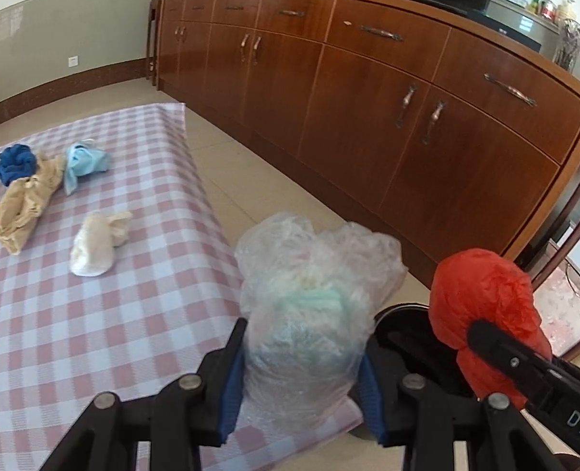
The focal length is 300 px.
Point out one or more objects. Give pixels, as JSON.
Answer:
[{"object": "clear bag", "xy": [308, 308]}]

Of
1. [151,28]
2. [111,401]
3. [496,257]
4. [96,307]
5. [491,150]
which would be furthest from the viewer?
[151,28]

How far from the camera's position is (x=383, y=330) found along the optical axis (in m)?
0.48

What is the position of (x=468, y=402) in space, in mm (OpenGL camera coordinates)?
(49, -46, -60)

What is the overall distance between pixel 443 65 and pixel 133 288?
0.78 metres

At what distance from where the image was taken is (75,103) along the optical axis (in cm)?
163.4

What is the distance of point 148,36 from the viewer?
1.83 m

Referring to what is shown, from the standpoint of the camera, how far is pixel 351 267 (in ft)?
0.29

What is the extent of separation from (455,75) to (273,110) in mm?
707

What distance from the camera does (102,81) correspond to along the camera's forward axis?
1894mm

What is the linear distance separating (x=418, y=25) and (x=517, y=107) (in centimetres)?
32.4

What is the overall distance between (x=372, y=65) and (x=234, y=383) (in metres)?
0.86

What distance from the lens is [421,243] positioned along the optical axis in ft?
2.70

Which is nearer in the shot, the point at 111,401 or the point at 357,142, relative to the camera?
the point at 111,401

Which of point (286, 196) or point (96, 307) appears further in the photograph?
point (286, 196)

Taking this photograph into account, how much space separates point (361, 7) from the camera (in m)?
0.64

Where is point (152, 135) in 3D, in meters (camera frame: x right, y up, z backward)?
(-0.188, 0.139, -0.354)

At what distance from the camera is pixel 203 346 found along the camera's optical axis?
16.5cm
